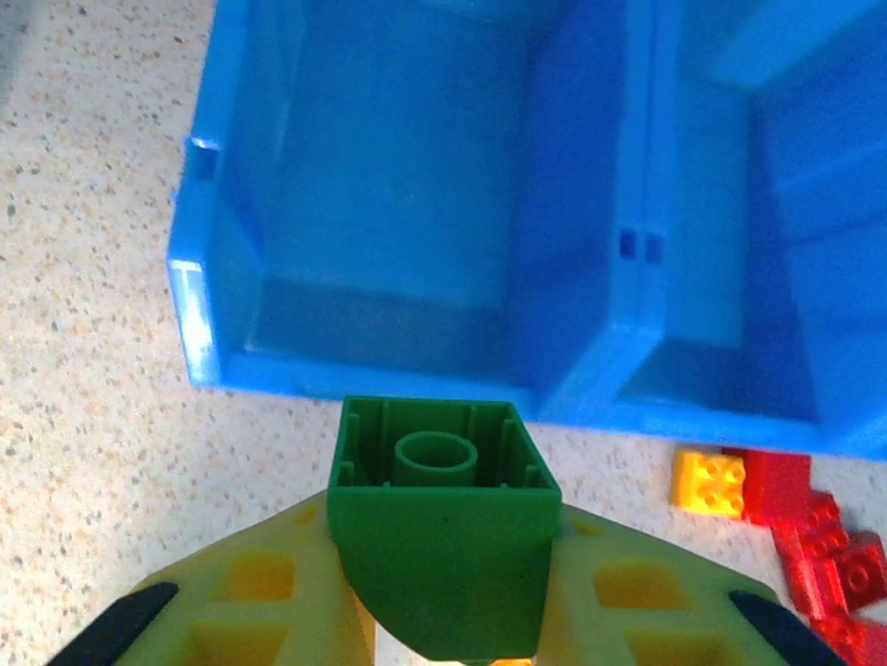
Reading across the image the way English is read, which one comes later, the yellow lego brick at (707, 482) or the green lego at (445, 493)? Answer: the yellow lego brick
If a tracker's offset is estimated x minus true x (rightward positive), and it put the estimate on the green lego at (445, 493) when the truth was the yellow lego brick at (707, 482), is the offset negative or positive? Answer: negative
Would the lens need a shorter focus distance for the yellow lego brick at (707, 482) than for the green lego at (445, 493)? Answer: no
